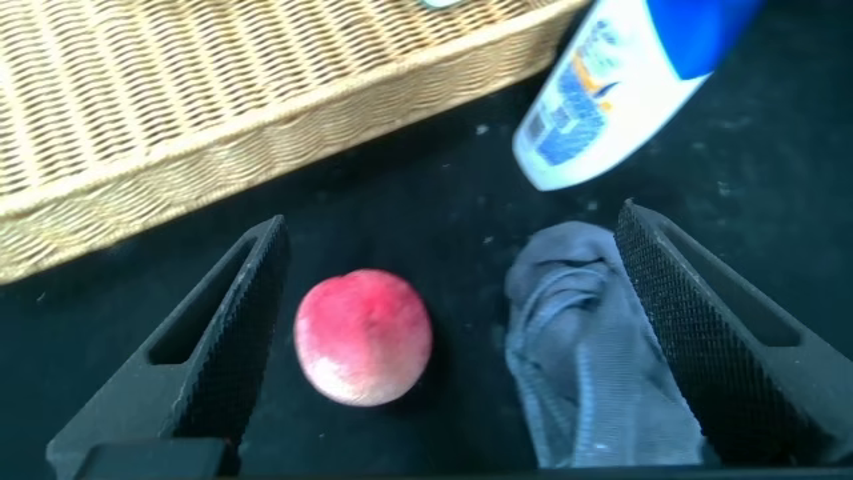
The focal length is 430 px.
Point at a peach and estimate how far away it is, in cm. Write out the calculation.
Location: (363, 332)
Opposite edges: (299, 357), (428, 320)
Apparent span = √((428 − 299)² + (357 − 320)²) = 134 px
Real span ≈ 6.3 cm
Depth = focal length × real span ÷ apparent span = 430 × 6.3 ÷ 134 = 20.2 cm
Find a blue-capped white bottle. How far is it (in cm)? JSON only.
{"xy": [649, 46], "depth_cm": 16.3}
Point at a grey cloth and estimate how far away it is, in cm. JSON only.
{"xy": [608, 415], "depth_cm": 18.5}
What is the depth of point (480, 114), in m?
0.299
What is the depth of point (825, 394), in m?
0.065
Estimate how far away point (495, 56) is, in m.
0.260
